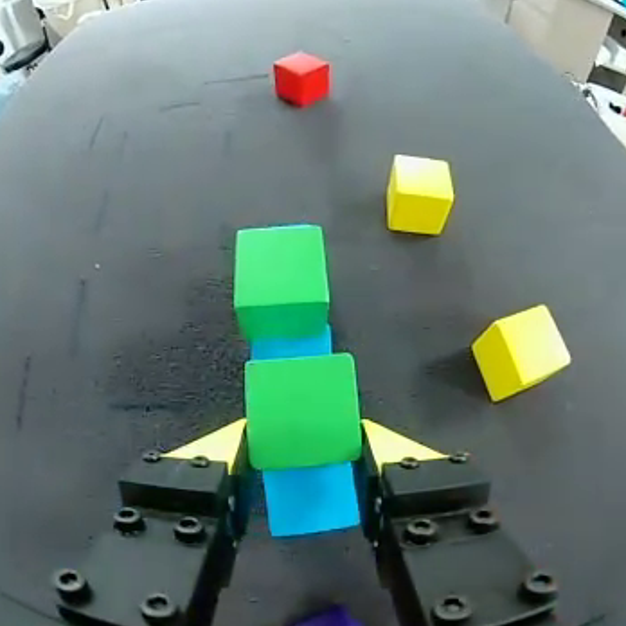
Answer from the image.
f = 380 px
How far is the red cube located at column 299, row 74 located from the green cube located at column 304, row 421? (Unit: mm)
238

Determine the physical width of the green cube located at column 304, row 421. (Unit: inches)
1.2

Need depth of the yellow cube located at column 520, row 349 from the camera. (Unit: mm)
137

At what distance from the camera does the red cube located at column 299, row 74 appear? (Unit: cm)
24.4

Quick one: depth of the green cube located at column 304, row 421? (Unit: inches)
3.7

